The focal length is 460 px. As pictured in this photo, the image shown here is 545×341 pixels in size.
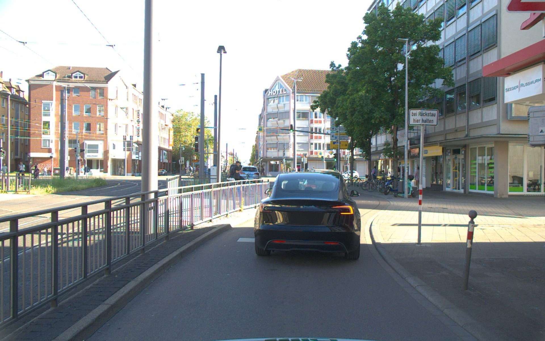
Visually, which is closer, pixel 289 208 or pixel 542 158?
pixel 289 208

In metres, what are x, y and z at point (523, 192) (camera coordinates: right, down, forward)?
(13.81, 1.32, 25.70)

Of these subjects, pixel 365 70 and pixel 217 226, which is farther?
pixel 365 70

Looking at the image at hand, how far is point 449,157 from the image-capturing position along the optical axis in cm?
3236

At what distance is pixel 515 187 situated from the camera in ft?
84.3

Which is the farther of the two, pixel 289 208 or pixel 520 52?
pixel 520 52

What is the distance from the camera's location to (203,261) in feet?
24.7

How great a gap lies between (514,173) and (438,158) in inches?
372

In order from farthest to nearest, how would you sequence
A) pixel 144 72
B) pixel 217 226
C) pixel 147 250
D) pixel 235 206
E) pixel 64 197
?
1. pixel 64 197
2. pixel 235 206
3. pixel 217 226
4. pixel 144 72
5. pixel 147 250

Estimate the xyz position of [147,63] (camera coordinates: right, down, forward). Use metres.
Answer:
(-2.75, -2.11, 9.71)

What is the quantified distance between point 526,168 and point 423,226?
17.0m

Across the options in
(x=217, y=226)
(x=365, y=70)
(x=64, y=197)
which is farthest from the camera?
(x=365, y=70)

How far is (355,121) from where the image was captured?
2919 centimetres

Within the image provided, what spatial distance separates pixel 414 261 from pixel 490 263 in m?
1.19

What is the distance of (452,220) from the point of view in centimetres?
1406

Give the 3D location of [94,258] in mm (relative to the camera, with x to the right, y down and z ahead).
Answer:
(-2179, 1032, 5476)

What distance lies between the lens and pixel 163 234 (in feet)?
27.8

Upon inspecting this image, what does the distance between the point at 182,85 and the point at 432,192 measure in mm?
17276

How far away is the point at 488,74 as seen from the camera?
9.43 m

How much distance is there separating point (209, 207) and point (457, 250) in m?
5.81

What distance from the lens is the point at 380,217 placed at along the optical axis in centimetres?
1446

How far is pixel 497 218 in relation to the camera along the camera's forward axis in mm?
15005

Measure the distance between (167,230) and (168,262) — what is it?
76.8 inches
